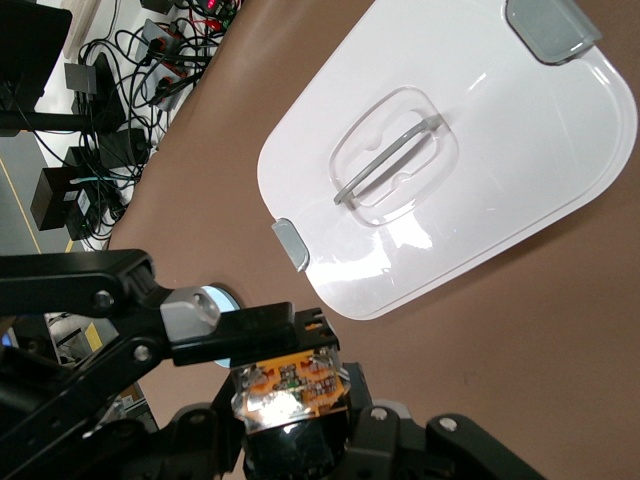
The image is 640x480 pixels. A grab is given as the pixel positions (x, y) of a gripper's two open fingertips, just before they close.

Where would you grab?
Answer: [[376, 154], [393, 179]]

